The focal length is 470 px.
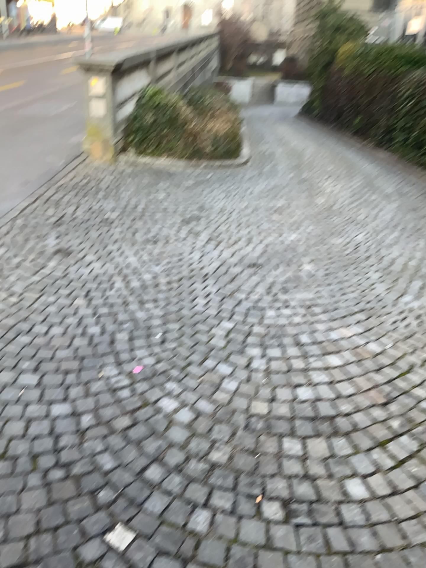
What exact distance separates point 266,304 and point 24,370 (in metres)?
1.39

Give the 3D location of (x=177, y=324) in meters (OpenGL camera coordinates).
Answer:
(-0.19, -0.26, -2.62)

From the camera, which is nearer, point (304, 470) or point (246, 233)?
point (304, 470)

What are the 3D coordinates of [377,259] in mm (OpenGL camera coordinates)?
(1243, 137, -3557)

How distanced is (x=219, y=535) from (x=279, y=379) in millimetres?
851

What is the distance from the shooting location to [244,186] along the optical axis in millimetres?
4863

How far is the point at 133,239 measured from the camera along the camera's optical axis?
355cm

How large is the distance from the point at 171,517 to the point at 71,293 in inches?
62.8

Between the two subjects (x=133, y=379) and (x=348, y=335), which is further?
(x=348, y=335)

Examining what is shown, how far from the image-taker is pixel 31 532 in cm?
154

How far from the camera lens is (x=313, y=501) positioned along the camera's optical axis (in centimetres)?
169

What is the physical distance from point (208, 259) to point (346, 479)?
1.89 meters

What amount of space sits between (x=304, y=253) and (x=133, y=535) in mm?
2473

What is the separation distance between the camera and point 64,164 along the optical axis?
489 centimetres

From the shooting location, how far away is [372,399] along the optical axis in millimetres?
2154

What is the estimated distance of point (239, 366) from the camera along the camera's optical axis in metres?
2.34

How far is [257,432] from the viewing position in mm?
1970

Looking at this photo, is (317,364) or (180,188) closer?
(317,364)

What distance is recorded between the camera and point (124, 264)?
10.5 feet

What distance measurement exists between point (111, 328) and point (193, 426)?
81 cm

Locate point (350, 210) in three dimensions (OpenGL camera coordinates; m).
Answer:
(1.34, 0.65, -4.55)

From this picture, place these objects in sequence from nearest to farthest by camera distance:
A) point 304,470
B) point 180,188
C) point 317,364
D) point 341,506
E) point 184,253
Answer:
point 341,506
point 304,470
point 317,364
point 184,253
point 180,188

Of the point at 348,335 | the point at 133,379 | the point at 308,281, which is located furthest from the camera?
the point at 308,281
